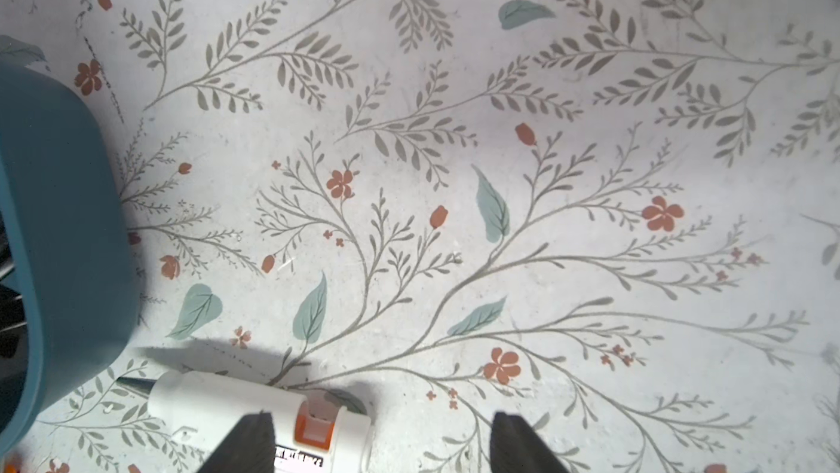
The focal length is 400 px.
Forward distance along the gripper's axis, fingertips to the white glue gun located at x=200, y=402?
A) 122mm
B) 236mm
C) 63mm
C)
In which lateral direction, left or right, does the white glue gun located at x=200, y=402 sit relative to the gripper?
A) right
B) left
B)
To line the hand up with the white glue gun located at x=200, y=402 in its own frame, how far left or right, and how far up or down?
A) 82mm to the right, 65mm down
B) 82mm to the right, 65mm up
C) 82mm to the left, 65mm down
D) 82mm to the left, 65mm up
C)
